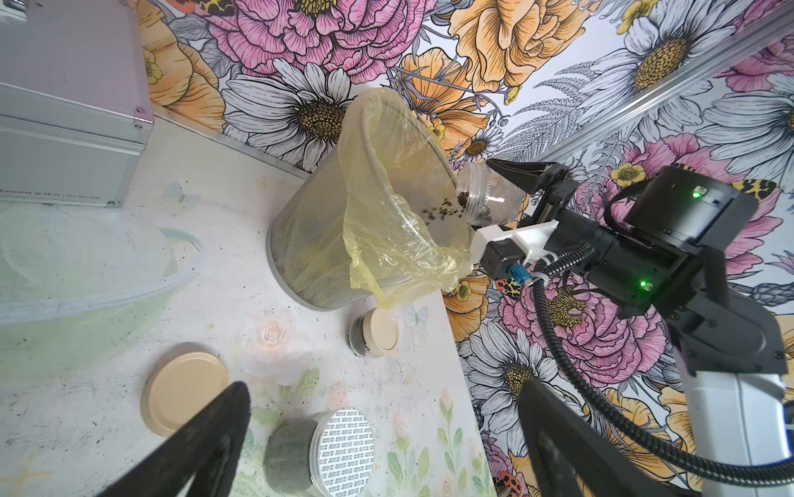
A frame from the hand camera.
> In the wrist view, how should the gripper be shifted to sit in line with the jar located at (321, 449) (centimetres)? Roughly is fine. Spell it out.
Left seven centimetres and down twenty-three centimetres
> Forward distance along the gripper's pointing direction, fingertips to the tan lid located at (191, 380) (centimetres)? Roughly is fine. Spell it out.
Fifteen centimetres
> what depth is the jar located at (321, 449) at
Give it in centimetres. Roughly is fine. Spell it out.
Thirty centimetres
